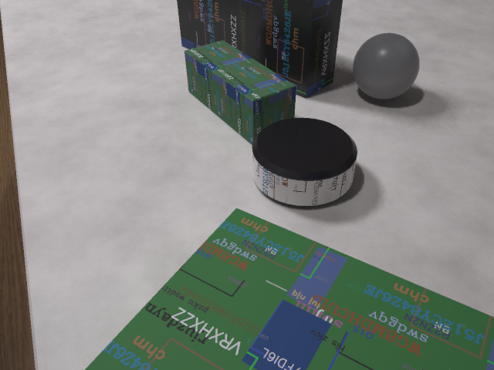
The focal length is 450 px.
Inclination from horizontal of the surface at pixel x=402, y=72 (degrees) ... 76
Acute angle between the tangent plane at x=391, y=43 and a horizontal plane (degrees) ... 23
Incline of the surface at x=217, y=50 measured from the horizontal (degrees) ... 0
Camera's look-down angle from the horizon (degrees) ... 40
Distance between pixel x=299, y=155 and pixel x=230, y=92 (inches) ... 4
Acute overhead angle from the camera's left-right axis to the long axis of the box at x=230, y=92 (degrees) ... 56
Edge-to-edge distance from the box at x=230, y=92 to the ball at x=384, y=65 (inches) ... 3
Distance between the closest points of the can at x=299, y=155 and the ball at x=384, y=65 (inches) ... 4
